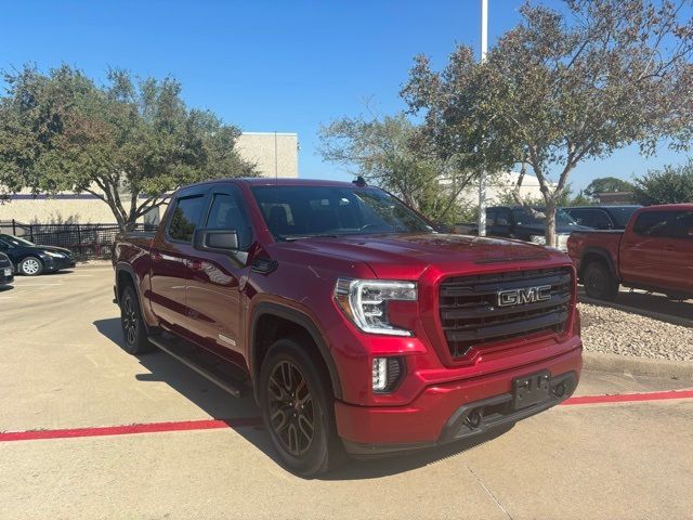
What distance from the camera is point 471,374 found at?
10.0ft

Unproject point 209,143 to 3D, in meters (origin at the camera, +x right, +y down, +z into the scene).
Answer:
(-5.62, -4.78, 22.95)

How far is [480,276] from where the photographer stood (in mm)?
3170

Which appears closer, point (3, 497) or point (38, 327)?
point (3, 497)

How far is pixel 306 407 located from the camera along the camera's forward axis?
134 inches

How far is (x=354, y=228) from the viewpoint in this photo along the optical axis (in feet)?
14.3

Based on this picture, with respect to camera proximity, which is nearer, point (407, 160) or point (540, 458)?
point (540, 458)

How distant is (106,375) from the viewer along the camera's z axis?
5.89 metres

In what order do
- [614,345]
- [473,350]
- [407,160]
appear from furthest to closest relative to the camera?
[407,160]
[614,345]
[473,350]

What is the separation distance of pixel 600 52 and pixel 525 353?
630 cm

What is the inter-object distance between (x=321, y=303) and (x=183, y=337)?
2.54 meters

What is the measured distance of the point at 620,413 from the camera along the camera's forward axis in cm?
468

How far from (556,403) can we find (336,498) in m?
1.49

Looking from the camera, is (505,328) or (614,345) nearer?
(505,328)

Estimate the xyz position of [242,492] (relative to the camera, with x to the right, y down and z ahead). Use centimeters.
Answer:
(-63, 141, 340)

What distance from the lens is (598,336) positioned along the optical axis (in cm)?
685

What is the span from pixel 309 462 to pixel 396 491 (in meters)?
0.56

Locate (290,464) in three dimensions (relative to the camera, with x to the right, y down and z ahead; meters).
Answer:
(-0.36, 1.31, 3.59)

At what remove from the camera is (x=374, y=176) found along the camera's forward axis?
2125 cm

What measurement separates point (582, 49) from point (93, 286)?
12209mm

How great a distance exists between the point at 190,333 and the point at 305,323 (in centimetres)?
214

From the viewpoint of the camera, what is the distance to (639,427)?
4383 millimetres

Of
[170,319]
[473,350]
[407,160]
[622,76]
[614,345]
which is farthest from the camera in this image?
[407,160]
